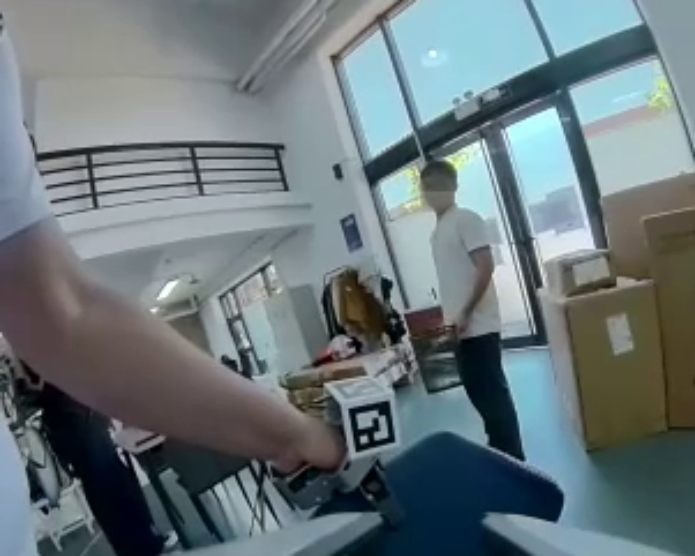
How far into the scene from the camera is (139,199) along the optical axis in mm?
4292

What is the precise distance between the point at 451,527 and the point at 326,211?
16.453ft

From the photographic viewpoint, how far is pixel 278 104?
18.563 ft

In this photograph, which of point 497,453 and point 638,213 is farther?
point 638,213

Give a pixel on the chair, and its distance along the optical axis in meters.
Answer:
(437, 534), 0.398 meters

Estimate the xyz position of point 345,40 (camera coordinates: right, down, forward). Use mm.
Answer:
(-164, -3411, 4779)

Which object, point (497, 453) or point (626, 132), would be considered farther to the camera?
point (626, 132)

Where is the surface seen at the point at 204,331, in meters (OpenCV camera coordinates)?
(-3.154, 1.074, 7.614)

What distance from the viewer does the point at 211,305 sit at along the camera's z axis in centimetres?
741.0

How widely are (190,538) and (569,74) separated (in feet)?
16.127

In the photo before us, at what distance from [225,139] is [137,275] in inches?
92.09

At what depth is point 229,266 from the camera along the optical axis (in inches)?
277.08

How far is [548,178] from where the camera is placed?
314.6 centimetres

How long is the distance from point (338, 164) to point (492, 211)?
2.244 meters

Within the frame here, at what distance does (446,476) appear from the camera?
44.8 centimetres

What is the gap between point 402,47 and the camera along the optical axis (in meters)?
4.231

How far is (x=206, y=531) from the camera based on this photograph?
6.193 ft

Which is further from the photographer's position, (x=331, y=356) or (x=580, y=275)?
(x=331, y=356)
